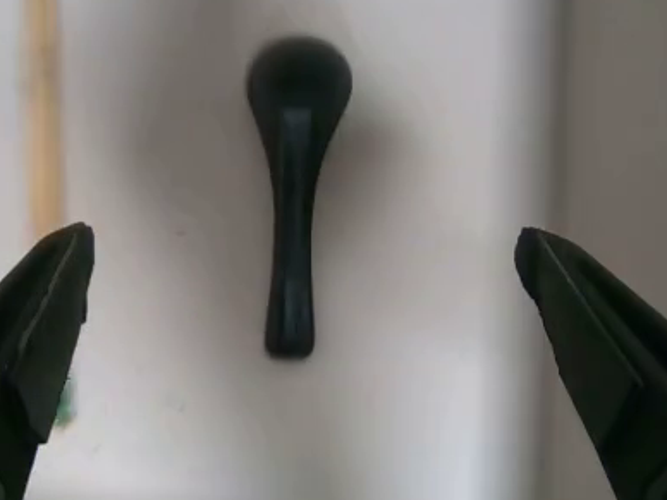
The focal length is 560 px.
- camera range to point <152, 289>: 24.7 centimetres
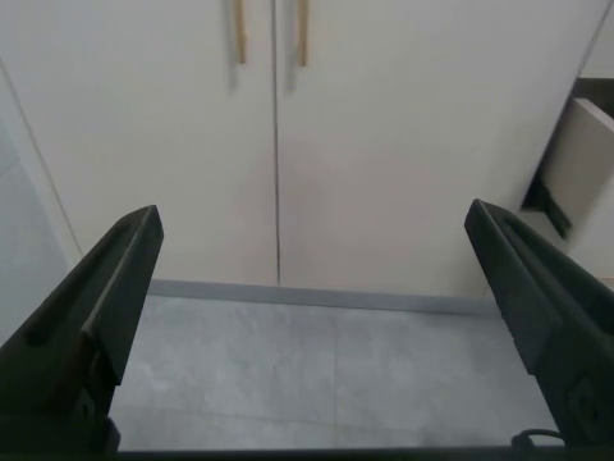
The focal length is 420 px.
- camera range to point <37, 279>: 73.7 centimetres
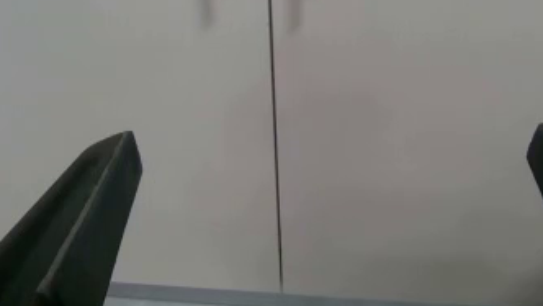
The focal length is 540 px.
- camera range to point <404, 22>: 49.1 centimetres
